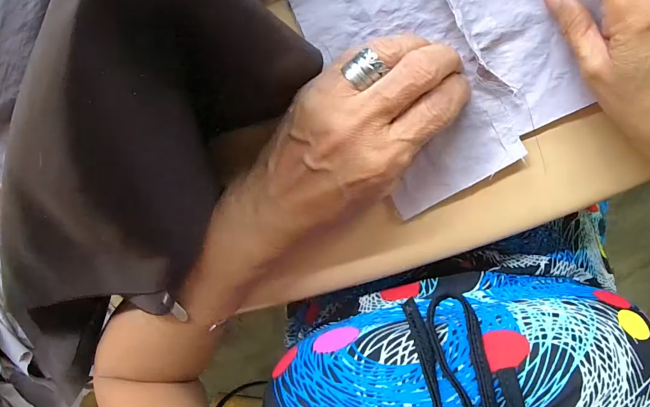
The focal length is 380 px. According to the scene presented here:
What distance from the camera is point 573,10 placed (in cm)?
13.2

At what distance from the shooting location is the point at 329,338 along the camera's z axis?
0.689 feet

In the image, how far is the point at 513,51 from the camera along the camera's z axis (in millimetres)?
169

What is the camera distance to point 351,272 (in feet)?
0.781

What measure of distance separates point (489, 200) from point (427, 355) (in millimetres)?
93

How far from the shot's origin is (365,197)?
6.64 inches

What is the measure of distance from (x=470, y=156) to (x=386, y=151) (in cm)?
6.3

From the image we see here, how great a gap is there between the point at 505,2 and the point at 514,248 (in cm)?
17.0

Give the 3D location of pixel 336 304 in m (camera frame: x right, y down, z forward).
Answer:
(0.006, 0.078, 0.287)

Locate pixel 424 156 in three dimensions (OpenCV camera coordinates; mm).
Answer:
(54, -25, 198)

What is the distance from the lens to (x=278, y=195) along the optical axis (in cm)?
17.9

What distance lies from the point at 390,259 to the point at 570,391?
0.130m

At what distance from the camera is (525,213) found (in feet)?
0.648

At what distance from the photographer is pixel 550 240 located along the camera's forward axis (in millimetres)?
248

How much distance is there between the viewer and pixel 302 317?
32.6 cm

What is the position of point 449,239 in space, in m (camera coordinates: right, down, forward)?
(0.073, 0.022, 0.215)
